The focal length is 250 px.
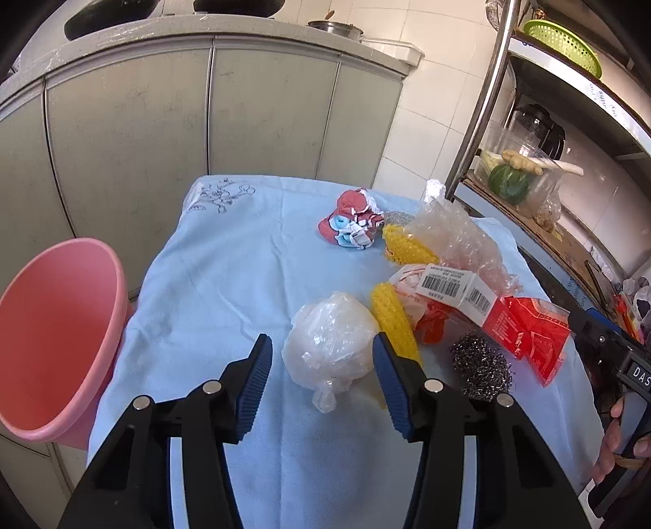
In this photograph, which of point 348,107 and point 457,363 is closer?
point 457,363

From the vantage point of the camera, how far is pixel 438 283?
5.63 inches

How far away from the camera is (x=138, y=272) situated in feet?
1.919

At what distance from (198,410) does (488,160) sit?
0.637 metres

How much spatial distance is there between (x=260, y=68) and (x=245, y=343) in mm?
635

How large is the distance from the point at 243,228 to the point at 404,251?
16.0cm

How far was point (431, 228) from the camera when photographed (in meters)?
0.155

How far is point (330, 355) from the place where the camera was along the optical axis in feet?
0.424

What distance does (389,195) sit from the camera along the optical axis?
34.3cm

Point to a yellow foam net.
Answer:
(392,321)

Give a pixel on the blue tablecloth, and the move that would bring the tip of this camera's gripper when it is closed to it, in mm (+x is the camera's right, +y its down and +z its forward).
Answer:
[228,277], offset (-81, -34, 73)

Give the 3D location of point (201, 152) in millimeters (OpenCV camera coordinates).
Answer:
(-304, -308, 517)

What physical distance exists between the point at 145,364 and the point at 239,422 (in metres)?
0.116

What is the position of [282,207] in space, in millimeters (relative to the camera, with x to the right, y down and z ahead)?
(-48, -80, 286)

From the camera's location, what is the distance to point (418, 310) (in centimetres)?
17.8

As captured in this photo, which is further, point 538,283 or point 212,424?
point 538,283

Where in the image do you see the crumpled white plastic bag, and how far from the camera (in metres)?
[332,344], 0.131 metres

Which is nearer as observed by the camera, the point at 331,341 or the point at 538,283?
the point at 331,341

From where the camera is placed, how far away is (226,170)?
0.603 m

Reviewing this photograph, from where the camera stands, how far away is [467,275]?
124 millimetres
